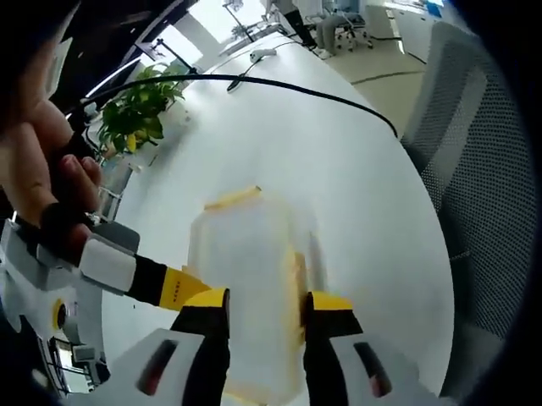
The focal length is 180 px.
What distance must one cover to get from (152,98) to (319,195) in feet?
1.855

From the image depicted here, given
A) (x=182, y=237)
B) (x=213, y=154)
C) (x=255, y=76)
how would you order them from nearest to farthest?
(x=182, y=237)
(x=213, y=154)
(x=255, y=76)

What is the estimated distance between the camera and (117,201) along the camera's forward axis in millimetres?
1990

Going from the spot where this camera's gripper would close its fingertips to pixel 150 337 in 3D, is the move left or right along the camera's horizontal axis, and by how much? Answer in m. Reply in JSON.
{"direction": "left", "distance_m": 0.045}

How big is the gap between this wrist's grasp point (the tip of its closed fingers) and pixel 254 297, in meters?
0.084

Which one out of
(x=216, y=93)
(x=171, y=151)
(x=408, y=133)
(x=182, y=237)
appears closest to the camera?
(x=408, y=133)

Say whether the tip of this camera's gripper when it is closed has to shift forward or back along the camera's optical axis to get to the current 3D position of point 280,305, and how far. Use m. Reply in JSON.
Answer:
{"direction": "forward", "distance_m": 0.046}

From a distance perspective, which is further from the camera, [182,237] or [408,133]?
[182,237]

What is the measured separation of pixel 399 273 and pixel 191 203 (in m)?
0.352

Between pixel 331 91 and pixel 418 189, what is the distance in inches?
9.48

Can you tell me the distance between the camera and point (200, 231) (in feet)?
0.940

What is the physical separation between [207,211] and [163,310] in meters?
0.216

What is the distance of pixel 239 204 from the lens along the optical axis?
264 mm

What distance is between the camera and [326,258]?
6.70 inches

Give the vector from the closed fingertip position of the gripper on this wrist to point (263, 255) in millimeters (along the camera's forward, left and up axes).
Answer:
(84, 4, -4)

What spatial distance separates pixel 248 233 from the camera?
0.233m

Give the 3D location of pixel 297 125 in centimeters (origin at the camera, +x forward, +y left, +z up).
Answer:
(27.3, -4.7, 13.9)

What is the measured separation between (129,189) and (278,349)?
3.555 ft

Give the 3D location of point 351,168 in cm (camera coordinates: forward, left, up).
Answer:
(19.5, -9.8, 4.8)

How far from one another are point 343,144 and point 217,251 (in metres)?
0.231

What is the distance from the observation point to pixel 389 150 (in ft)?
0.578

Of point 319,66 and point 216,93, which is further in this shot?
point 216,93

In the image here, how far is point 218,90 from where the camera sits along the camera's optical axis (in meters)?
0.632

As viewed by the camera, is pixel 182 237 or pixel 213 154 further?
pixel 213 154

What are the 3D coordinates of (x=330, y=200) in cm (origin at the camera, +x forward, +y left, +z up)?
(19.4, -6.9, 1.0)

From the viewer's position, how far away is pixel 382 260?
14.0cm

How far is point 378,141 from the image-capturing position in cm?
18.8
